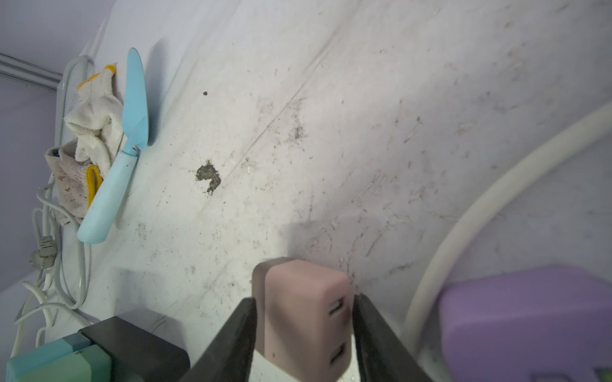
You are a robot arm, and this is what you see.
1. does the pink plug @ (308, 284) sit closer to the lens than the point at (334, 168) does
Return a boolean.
True
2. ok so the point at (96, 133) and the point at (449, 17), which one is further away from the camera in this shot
The point at (96, 133)
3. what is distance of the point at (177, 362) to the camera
169 mm
